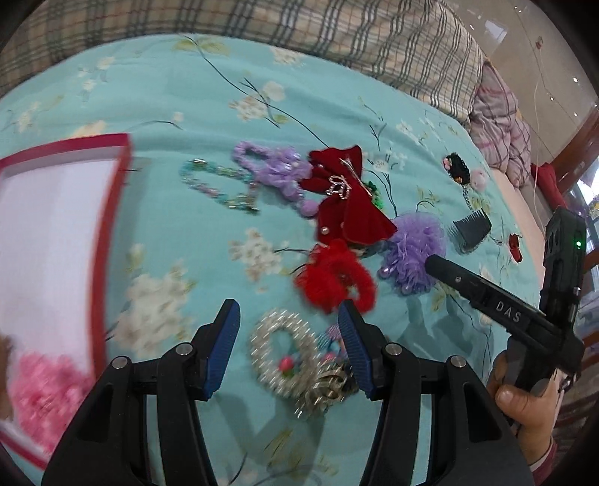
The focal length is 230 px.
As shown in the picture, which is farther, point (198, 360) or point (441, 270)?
point (441, 270)

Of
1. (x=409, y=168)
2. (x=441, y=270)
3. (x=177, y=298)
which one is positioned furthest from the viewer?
(x=409, y=168)

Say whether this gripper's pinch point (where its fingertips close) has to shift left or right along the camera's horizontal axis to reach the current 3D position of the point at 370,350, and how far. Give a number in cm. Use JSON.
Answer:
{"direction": "right", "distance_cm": 3.1}

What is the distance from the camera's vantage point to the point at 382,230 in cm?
19.8

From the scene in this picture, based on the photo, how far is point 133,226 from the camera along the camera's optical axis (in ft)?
0.487

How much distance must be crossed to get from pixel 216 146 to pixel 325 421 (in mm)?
261

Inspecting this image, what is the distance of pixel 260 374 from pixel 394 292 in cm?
13.9

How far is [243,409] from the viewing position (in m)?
0.125

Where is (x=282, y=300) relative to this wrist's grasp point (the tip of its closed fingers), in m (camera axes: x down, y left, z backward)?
(0.008, 0.004, -0.043)

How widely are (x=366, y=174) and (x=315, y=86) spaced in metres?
0.150

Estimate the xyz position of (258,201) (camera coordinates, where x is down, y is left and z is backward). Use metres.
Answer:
(-0.040, 0.026, -0.205)

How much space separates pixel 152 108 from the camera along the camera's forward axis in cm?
18.3

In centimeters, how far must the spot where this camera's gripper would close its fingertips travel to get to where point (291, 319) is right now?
3.7

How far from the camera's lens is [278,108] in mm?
243

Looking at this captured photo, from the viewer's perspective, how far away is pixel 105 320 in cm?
11.3

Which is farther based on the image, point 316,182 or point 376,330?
point 316,182

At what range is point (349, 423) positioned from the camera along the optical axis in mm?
137

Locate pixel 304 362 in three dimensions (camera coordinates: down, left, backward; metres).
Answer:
(0.084, -0.012, -0.150)

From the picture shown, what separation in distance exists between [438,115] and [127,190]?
0.627 meters

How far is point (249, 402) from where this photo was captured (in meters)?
0.129

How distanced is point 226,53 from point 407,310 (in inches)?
14.81

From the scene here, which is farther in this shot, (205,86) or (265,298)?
(205,86)

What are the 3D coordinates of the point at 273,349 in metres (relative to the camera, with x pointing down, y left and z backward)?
(0.075, 0.011, -0.154)

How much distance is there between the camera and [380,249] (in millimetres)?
217

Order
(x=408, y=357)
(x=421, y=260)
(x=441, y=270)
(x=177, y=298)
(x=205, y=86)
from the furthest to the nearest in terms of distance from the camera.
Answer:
(x=205, y=86) > (x=421, y=260) > (x=441, y=270) > (x=177, y=298) > (x=408, y=357)

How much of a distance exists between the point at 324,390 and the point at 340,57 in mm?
504

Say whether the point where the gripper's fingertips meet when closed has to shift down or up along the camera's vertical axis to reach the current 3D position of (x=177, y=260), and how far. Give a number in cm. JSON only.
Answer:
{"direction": "up", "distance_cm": 2.4}
